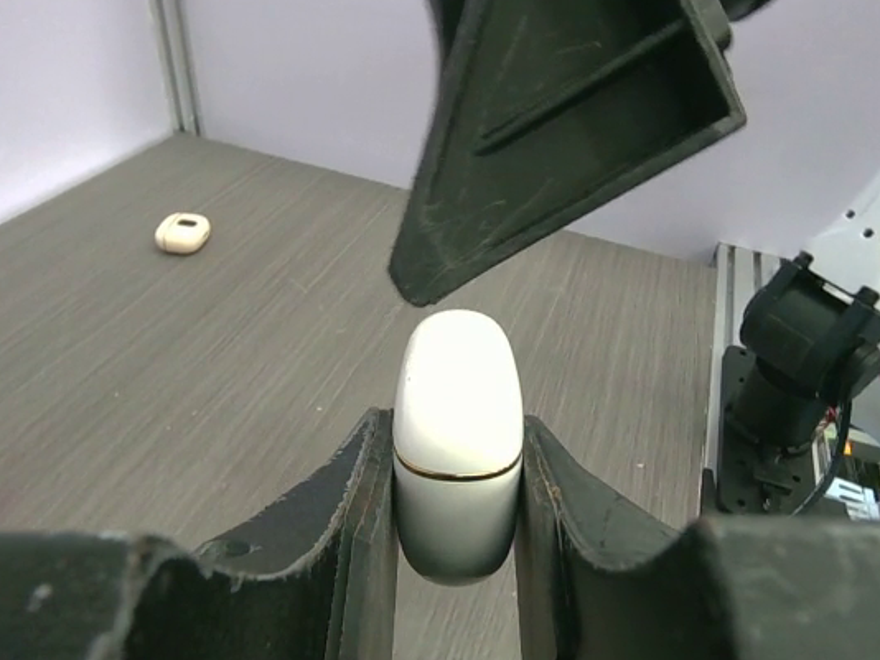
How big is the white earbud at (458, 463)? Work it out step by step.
Real span ≈ 5.2 cm
Endpoints: (458, 311), (458, 585)
Apparent span = 585 − 311 = 274 px
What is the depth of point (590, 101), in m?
0.140
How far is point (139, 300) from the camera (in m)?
0.571
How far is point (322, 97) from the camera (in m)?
0.803
